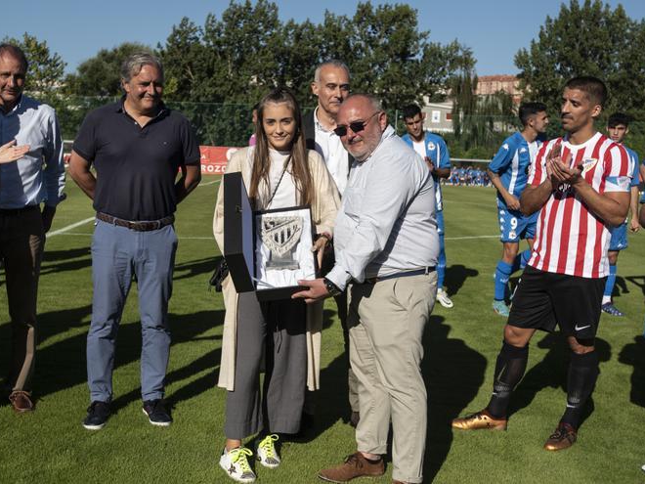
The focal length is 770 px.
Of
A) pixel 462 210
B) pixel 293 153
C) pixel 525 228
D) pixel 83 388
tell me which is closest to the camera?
pixel 293 153

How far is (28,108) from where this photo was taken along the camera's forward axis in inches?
198

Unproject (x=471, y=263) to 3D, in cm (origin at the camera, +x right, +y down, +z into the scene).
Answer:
(234, 34, 1205)

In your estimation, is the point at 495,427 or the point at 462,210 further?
the point at 462,210

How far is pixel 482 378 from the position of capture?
6.16 meters

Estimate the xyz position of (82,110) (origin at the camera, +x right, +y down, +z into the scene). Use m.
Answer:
(-10.80, -5.89, 34.32)

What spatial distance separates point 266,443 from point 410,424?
952 mm

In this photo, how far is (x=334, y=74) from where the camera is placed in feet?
16.3

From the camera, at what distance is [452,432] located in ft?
16.2

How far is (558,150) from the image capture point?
15.3 ft

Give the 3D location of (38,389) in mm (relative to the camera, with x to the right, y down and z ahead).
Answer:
(-2007, 1043, 5387)

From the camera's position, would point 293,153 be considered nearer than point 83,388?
Yes

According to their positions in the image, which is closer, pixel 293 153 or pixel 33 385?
pixel 293 153

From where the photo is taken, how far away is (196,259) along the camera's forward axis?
453 inches

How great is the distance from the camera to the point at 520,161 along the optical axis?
8667 millimetres

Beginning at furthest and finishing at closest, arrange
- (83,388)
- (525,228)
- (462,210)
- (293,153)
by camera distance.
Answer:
1. (462,210)
2. (525,228)
3. (83,388)
4. (293,153)

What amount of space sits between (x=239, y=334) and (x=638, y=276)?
28.4 feet

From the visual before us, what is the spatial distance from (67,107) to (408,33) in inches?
1759

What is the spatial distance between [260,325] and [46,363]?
2.61 meters

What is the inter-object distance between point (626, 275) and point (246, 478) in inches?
345

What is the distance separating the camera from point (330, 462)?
14.4ft

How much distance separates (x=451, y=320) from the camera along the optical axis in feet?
26.7

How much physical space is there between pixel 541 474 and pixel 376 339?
132 centimetres
